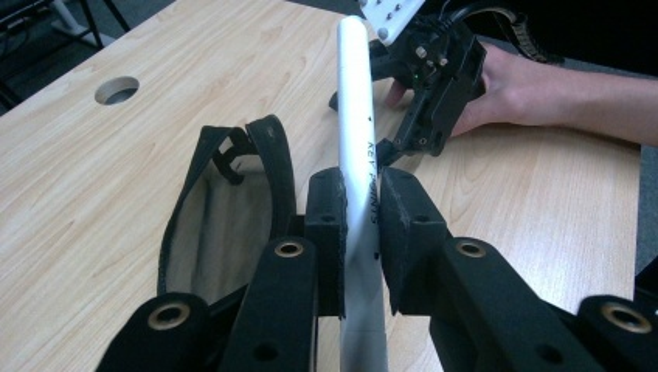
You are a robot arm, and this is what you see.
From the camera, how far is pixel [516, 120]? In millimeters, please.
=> Roughly 262 mm.
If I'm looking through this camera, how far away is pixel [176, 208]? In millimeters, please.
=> It's 205 mm away.
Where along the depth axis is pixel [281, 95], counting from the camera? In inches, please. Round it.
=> Pixel [281, 95] sits about 14 in away.
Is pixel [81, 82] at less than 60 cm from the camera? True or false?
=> true
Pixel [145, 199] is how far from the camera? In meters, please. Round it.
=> Approximately 0.29 m.
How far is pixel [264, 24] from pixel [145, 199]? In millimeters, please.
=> That's roughly 285 mm.
